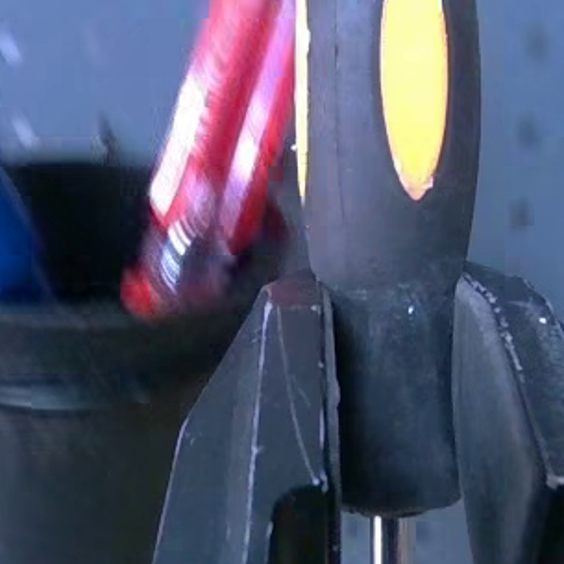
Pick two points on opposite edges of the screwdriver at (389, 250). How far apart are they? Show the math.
Physical span ≈ 2.0 cm
Edges: (309, 250), (466, 250)
Apparent span = 466 − 309 = 157 px
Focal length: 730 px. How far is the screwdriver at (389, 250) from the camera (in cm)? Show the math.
Distance = focal length × physical span ÷ apparent span = 730 × 2.0 ÷ 157 = 9.3 cm
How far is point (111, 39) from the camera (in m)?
0.20
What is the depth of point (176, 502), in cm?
6.6
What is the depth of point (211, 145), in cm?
15.4
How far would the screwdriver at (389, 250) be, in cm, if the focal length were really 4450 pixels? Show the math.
Distance = focal length × physical span ÷ apparent span = 4450 × 2.0 ÷ 157 = 56.7 cm
